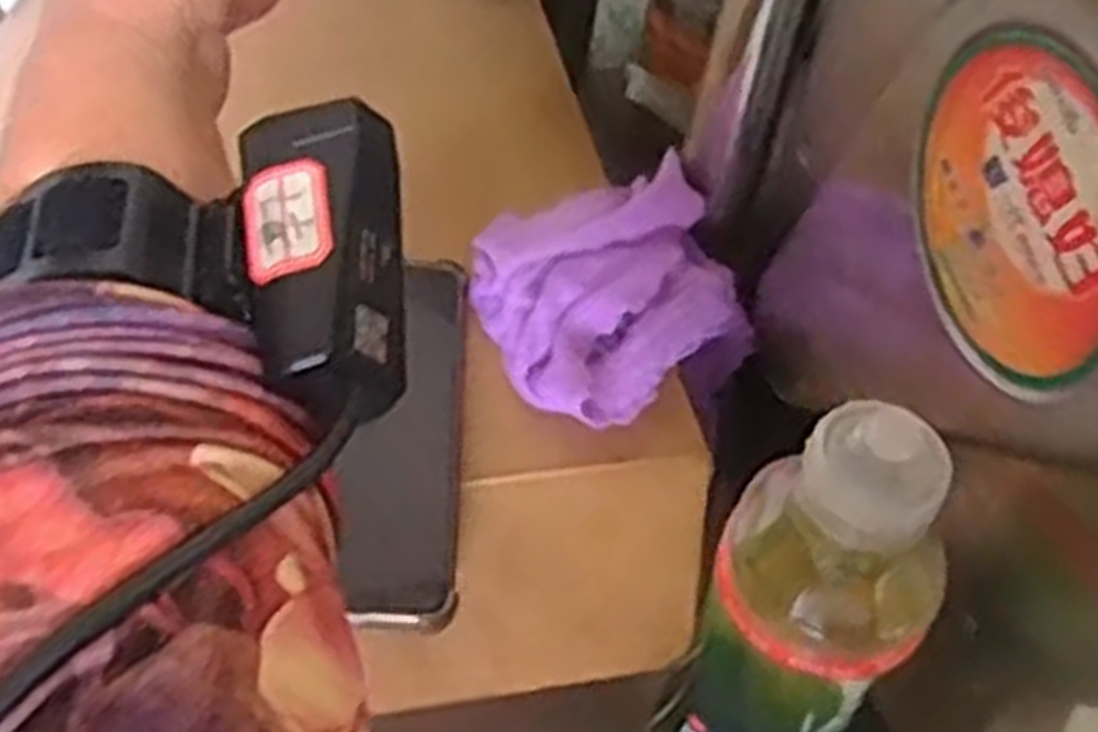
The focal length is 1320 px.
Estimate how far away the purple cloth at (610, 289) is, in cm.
55.4
